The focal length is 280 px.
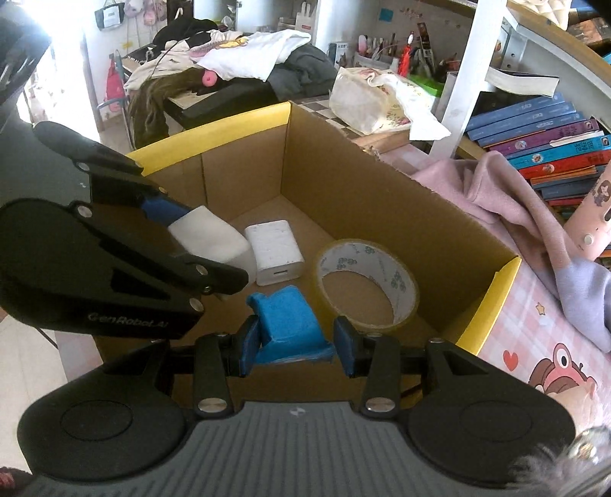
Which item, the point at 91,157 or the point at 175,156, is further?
the point at 175,156

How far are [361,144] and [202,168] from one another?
228 millimetres

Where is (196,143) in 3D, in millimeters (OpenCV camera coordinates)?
(-78, -87, 203)

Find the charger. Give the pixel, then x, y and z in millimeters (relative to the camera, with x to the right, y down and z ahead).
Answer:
(273, 249), at (-18, -5, 244)

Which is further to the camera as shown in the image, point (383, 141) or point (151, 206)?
point (383, 141)

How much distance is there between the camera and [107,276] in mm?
77

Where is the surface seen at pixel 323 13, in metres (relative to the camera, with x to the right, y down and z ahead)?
(0.070, -0.590, 0.509)

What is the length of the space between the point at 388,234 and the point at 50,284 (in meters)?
0.225

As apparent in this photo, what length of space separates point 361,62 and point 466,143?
0.352 m

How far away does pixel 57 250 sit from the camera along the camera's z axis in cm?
6.5

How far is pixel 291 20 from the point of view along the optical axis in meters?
0.752

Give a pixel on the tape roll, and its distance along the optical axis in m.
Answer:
[367, 285], 0.259 m

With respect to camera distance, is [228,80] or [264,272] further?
[228,80]

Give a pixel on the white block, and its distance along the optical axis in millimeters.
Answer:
(208, 239), 161 millimeters

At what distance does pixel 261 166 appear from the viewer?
0.274 meters

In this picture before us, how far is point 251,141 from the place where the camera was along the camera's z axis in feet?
0.792

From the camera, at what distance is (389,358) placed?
3.06 inches

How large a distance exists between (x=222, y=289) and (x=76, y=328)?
0.084 metres

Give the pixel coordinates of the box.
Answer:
[382,172]

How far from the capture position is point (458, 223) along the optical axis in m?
0.171

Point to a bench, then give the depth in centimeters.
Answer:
(535, 325), 24.6 centimeters

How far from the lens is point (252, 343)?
0.364 ft
